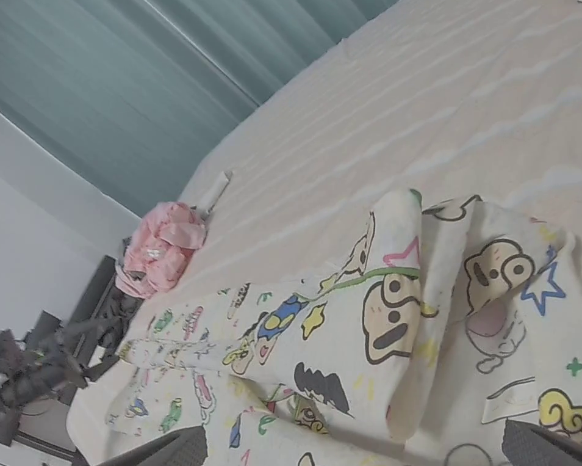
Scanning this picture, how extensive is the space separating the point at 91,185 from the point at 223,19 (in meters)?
1.899

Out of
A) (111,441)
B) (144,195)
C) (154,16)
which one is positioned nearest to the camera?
(111,441)

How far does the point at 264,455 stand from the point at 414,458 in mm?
84

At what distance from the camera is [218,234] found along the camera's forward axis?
620 millimetres

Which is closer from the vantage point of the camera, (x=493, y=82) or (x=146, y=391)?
(x=493, y=82)

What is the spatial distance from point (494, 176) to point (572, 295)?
0.113 m

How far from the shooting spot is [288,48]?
57.85 inches

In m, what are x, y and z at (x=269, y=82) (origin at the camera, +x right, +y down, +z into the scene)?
(-0.130, -0.793, 1.632)

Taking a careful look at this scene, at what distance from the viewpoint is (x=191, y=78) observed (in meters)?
1.703

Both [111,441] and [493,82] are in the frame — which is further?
[111,441]

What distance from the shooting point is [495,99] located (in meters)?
0.243

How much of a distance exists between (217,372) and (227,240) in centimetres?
29.9

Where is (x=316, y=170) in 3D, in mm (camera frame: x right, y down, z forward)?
(34, -86, 439)

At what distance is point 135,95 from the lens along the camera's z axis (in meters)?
1.854

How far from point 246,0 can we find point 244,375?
1.636 m

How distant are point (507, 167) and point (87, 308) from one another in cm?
285.1

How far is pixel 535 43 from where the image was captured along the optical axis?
246mm

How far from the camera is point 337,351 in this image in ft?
0.447

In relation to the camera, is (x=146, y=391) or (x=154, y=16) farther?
(x=154, y=16)

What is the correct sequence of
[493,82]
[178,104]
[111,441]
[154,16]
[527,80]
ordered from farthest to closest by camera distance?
[178,104] → [154,16] → [111,441] → [493,82] → [527,80]

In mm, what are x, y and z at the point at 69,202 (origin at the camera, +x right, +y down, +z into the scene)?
(-1859, -292, 2432)

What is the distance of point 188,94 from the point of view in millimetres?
1784

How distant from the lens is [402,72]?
0.446m
